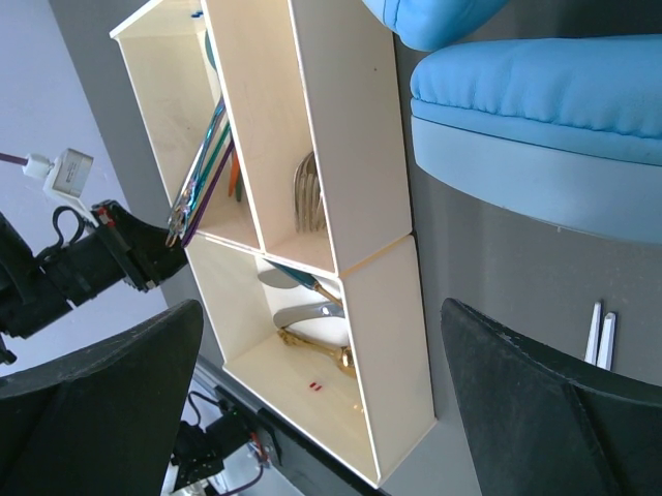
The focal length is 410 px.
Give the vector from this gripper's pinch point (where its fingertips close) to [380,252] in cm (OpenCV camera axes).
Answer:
(3.3, -1.9, 9.5)

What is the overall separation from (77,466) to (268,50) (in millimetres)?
243

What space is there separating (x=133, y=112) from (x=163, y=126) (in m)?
0.246

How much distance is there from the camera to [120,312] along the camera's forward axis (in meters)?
0.853

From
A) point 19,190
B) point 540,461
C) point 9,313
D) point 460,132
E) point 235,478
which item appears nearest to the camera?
point 540,461

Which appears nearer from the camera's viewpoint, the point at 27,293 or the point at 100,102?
the point at 27,293

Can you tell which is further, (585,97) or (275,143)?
(275,143)

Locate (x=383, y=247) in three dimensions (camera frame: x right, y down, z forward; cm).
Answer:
(3.2, -0.2, 24.5)

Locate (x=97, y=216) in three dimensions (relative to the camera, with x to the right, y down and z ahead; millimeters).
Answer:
(-225, -34, 388)

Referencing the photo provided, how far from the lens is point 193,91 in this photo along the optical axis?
36.9 centimetres

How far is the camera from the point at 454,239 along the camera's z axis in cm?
24.6

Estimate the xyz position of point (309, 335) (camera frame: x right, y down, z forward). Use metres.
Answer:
(-0.022, 0.087, 0.419)

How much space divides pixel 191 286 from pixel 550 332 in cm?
55.4

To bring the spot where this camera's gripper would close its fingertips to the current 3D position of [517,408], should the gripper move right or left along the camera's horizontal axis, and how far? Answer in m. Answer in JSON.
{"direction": "right", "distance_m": 0.046}

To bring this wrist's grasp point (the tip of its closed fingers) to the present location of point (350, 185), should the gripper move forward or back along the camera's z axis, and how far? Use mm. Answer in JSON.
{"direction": "forward", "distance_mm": 68}

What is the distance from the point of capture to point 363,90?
0.214m

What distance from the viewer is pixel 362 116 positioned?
21.6 centimetres

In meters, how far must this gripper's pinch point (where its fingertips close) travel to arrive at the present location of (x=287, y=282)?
0.258

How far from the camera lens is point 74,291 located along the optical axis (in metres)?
0.388

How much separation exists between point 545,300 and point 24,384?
224mm

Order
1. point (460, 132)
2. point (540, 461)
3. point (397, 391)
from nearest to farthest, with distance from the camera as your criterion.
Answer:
point (540, 461) → point (460, 132) → point (397, 391)

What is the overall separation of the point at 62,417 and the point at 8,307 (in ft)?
1.231

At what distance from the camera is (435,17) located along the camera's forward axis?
0.429 feet

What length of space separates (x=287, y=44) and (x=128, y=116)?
0.409 meters

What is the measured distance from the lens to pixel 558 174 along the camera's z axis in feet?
0.335

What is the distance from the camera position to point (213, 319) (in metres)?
0.419
